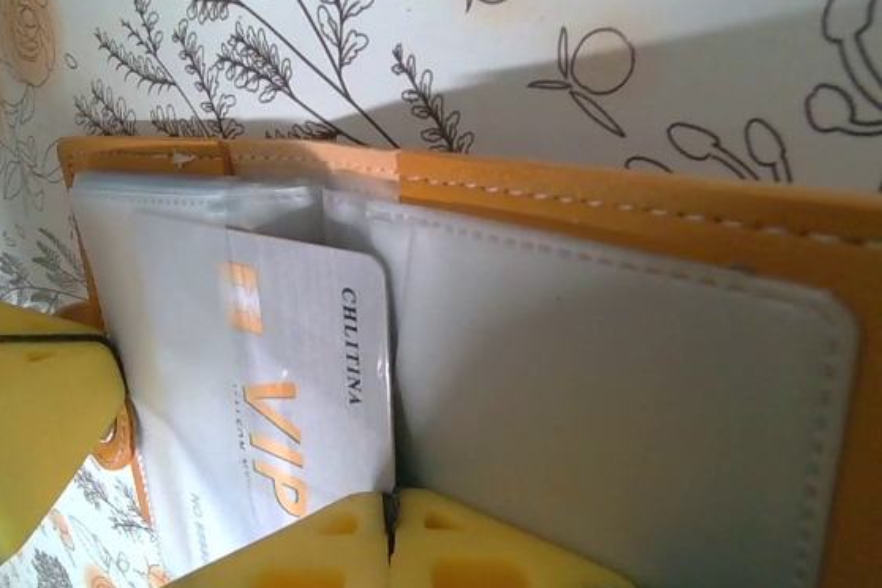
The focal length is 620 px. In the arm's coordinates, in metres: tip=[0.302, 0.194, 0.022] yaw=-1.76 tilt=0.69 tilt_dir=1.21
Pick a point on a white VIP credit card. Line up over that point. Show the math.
White VIP credit card: pixel (261, 381)
Spot straight below the gripper: (432, 484)
Offset right in the picture ≈ -0.023 m
Offset up in the picture ≈ 0.018 m
Picture right, in the arm's axes = (cos(yaw), sin(yaw)) = (cos(-1.76), sin(-1.76)) = (-0.188, -0.982)
Picture up, in the arm's axes = (-sin(yaw), cos(yaw)) = (0.982, -0.188)
Move = offset right · picture right + offset up · picture up = -0.023 · (-0.188, -0.982) + 0.018 · (0.982, -0.188) = (0.022, 0.019) m
Target = tip + move = (0.302, 0.194) + (0.022, 0.019) = (0.324, 0.213) m
Distance to move = √(0.022² + 0.019²) = 0.029 m
Lined up before moving (within 0.02 m)? 0.029 ≥ 0.02, so no
